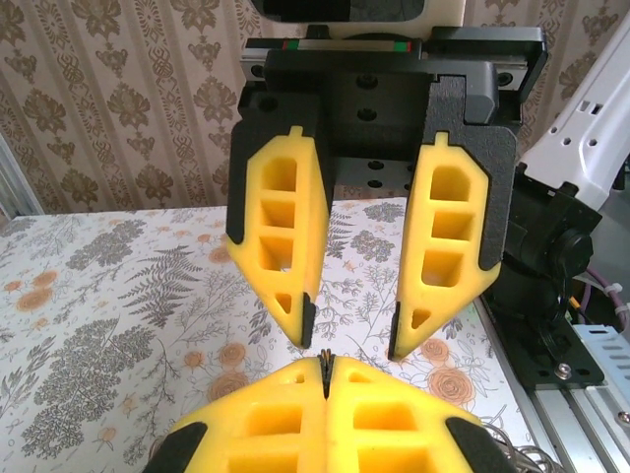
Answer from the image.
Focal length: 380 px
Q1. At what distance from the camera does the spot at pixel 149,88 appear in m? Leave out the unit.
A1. 0.591

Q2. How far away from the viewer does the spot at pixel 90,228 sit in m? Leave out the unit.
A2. 0.611

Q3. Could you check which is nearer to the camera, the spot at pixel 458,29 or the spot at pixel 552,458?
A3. spot at pixel 458,29

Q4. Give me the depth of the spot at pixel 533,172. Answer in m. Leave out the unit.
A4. 0.325

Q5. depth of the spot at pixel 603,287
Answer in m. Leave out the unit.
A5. 0.421

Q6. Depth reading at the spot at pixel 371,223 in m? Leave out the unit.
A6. 0.572

